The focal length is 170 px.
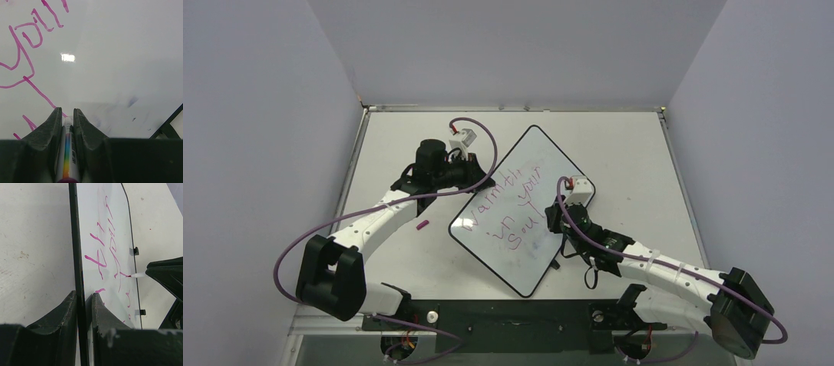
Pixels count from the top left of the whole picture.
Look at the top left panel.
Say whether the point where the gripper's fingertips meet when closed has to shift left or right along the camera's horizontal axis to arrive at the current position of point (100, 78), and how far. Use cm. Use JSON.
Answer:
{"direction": "right", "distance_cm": 3.1}

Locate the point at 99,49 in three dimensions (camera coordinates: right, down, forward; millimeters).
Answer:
(8, -45, 180)

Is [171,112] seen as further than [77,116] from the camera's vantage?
Yes

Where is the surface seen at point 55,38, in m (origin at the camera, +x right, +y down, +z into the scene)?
(-0.038, -0.054, 0.167)

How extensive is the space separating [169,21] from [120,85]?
3.57 inches

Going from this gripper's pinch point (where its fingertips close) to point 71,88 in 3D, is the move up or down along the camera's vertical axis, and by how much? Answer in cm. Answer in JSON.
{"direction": "up", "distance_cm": 2.2}

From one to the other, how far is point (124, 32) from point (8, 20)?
122 millimetres

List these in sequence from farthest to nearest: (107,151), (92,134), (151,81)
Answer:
(151,81), (92,134), (107,151)

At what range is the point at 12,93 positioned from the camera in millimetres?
164

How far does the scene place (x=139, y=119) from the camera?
8.15 inches

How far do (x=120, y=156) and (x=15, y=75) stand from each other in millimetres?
158

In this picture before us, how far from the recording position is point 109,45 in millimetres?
183

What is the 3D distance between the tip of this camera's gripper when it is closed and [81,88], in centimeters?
4.2

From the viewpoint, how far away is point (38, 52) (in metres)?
0.165

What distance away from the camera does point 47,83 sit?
0.564ft

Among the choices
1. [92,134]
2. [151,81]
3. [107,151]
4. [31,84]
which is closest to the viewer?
[107,151]

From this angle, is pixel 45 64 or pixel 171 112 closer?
pixel 45 64

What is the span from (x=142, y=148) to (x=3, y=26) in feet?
0.559

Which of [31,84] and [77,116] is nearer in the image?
[77,116]

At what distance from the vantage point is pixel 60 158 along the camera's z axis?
0.259 feet

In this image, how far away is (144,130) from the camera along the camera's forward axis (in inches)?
8.32

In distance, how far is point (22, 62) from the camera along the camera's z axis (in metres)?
0.162

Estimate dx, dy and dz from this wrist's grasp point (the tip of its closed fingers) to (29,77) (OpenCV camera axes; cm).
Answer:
(-4.3, -3.3, 1.8)

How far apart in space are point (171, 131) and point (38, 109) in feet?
0.534

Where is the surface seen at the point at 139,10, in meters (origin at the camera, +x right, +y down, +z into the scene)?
(0.051, -0.088, 0.185)

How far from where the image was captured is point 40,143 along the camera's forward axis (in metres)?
0.071

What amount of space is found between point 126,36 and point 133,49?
0.017m
